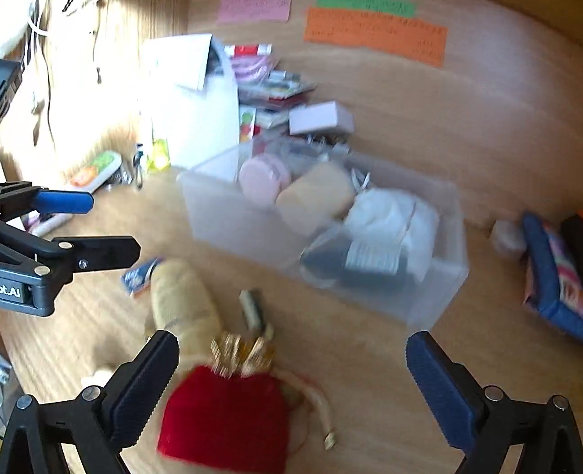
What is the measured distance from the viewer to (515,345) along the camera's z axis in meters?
0.195

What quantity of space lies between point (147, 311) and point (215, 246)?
3.91 inches

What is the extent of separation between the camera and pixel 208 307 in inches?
7.59

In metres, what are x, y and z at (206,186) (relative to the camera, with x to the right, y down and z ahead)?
(-0.073, -0.045, 0.230)

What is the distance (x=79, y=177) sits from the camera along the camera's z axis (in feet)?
1.098

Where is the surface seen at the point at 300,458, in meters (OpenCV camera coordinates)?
(0.006, 0.133, 0.128)

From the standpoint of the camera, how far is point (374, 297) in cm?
21.7

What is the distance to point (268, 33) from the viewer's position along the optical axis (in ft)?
1.217

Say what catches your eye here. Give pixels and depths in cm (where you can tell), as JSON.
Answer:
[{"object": "cream tube", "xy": [183, 296], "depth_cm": 19.2}, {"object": "blue pencil case", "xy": [556, 274]}, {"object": "clear plastic bin", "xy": [439, 301]}]

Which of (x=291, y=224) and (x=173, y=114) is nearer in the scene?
(x=291, y=224)

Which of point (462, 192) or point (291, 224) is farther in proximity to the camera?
point (462, 192)

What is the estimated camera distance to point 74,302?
0.199m

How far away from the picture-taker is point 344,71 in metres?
0.358

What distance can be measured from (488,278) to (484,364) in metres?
0.129

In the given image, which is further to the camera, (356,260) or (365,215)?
(365,215)

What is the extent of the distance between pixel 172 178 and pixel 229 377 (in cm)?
34.9

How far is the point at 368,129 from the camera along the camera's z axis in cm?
38.9

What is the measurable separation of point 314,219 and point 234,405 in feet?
0.440
